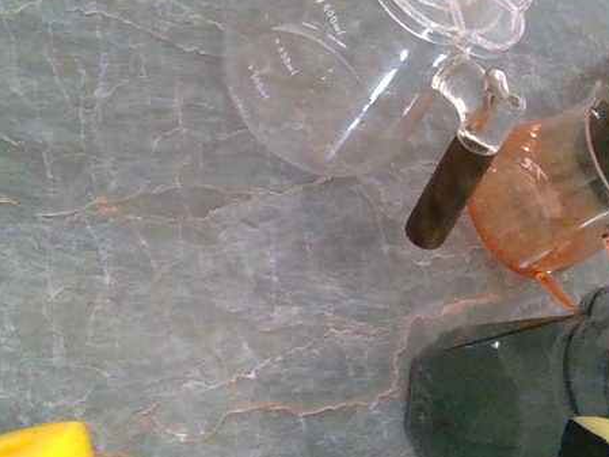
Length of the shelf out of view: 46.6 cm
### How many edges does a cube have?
12 edges

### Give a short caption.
Glassware on a grey veined surface

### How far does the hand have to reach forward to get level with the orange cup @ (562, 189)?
around 216 mm

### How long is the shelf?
46.6 cm

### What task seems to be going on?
A gripper may be about to handle the glassware, but the exact task isn't clear.

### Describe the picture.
A clear glass pitcher with a dark handle, an orange transparent cup and a dark container sit on a grey veined stone-like surface, with bits of yellow at the bottom corners.

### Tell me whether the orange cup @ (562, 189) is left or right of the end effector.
right

